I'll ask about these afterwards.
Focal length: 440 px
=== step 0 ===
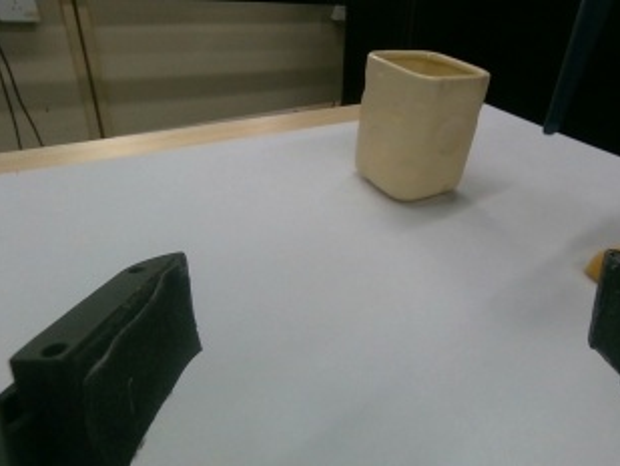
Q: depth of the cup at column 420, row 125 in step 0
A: 13.2 inches
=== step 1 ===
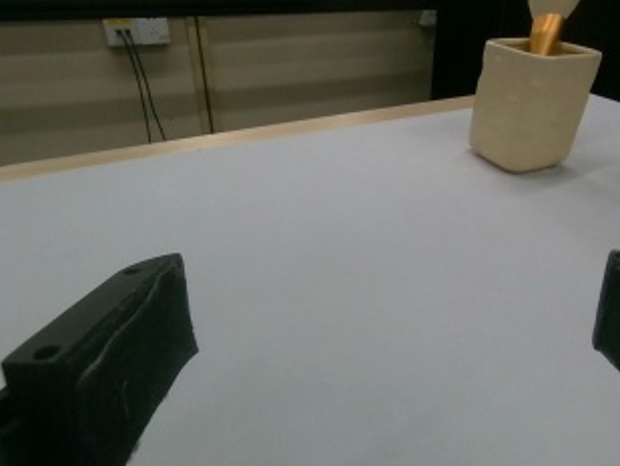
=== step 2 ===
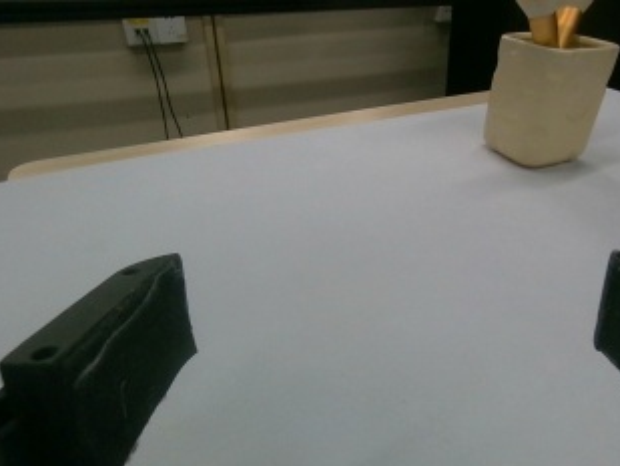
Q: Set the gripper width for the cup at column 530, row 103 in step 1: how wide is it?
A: 3.8 inches
